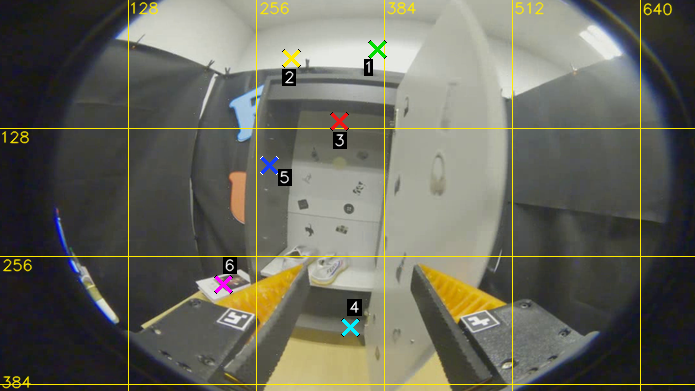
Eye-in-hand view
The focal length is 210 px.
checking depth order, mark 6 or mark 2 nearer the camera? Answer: mark 6
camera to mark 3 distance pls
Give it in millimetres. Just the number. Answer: 772
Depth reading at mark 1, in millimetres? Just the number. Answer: 977
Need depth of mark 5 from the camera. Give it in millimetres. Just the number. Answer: 595
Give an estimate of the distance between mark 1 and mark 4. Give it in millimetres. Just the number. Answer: 1620
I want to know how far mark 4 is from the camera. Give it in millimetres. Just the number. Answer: 556
